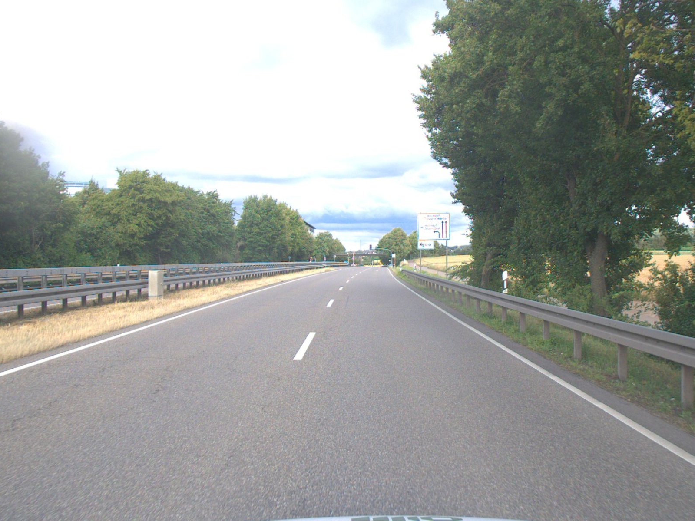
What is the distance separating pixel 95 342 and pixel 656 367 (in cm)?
947

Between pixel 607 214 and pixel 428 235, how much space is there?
36.9 meters

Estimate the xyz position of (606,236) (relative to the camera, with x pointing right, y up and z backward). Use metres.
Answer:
(6.84, 0.61, -18.31)

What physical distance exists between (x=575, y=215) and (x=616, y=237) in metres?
2.62

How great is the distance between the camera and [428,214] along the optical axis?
177 feet

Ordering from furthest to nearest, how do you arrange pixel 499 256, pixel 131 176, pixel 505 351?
pixel 131 176 → pixel 499 256 → pixel 505 351

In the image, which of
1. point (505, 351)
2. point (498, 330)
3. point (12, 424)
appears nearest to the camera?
point (12, 424)

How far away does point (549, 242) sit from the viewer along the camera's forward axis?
20903mm

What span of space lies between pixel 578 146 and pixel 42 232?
129 feet

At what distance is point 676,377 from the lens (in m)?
10.4

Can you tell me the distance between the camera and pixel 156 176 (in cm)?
6744

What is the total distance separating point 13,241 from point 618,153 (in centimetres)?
3708

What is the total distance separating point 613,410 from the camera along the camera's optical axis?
23.5 ft

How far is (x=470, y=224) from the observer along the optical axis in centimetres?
3901

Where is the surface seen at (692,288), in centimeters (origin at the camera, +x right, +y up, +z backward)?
(609, -47, -1221)

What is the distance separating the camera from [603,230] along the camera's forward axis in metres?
17.0

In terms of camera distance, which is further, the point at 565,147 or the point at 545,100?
the point at 565,147

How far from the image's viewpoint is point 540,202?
2146cm

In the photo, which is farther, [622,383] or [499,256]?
[499,256]

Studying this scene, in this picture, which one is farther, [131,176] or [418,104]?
[131,176]

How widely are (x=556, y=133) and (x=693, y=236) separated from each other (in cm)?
421

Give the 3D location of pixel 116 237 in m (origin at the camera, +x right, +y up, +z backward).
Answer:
(-19.26, 1.82, -59.22)

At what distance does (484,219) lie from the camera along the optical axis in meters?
35.9
